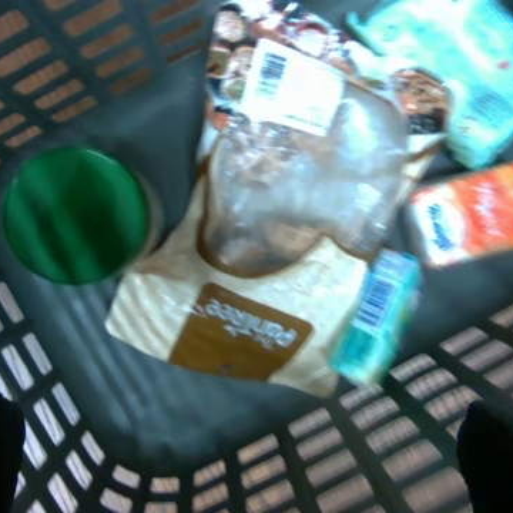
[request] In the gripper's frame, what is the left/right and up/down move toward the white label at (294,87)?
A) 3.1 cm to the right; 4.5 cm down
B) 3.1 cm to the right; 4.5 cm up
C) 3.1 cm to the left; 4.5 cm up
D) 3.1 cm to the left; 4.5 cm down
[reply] B
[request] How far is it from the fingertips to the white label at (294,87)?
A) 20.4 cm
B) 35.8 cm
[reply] A
